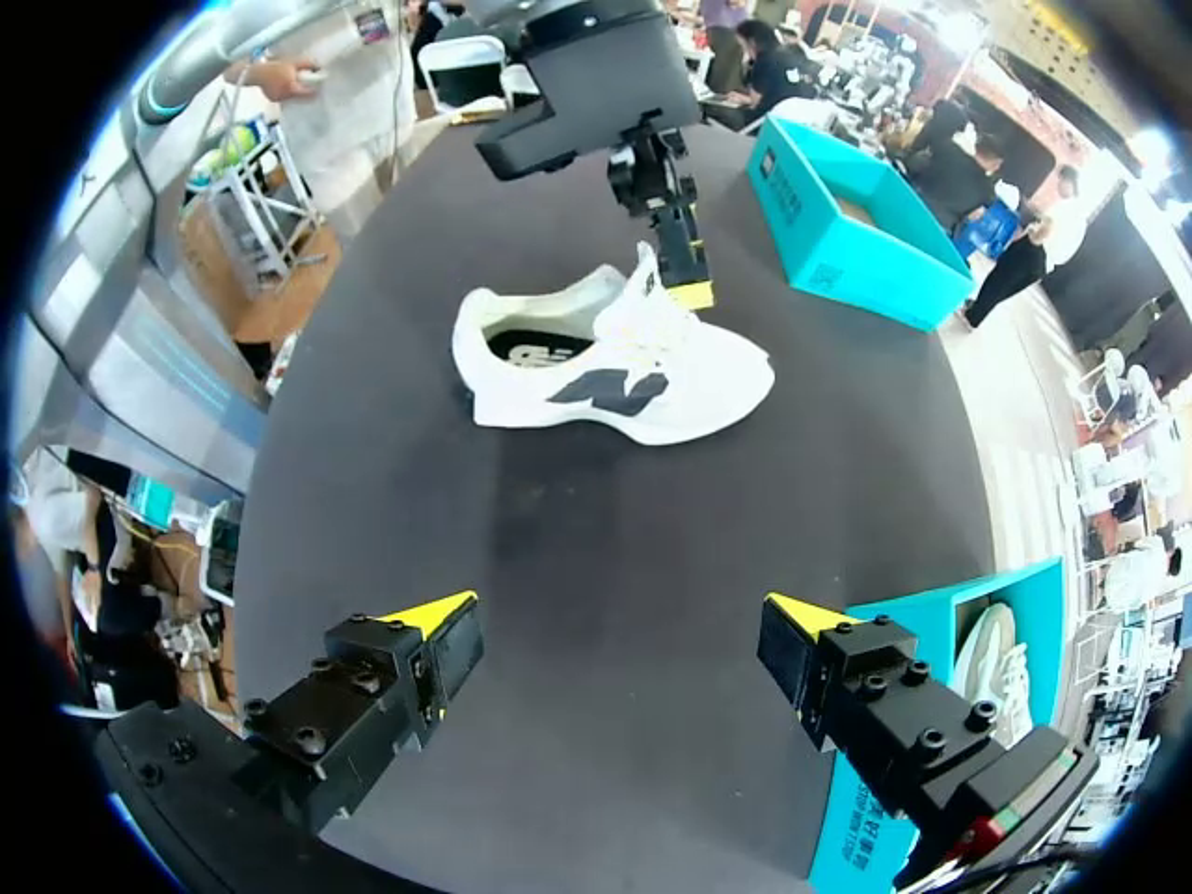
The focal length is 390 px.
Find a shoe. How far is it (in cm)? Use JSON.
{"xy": [606, 349], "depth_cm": 27.8}
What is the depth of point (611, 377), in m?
0.296
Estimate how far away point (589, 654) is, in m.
0.292
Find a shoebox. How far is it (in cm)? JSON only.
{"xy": [859, 241], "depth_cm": 36.4}
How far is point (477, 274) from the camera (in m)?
0.414
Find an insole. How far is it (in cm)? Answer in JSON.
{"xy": [528, 349], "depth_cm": 33.5}
